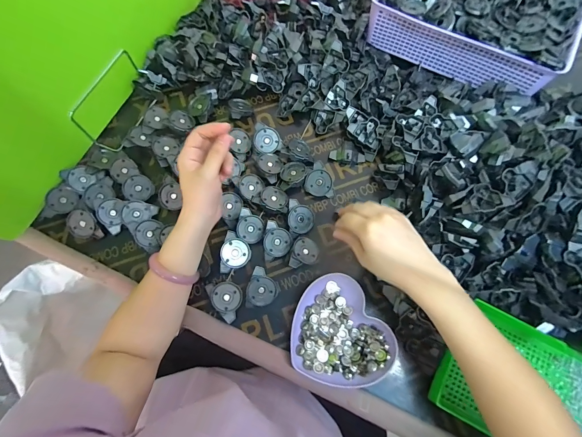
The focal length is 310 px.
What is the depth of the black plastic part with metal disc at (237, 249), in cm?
46.6
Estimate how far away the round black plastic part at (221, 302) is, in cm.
44.7
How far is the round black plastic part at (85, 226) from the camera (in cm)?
48.0
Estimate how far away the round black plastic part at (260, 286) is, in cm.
45.1
